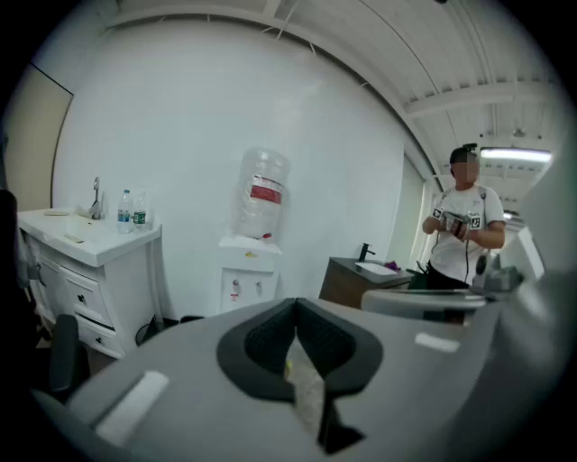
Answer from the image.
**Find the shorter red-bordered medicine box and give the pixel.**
I can't find the shorter red-bordered medicine box in this picture.

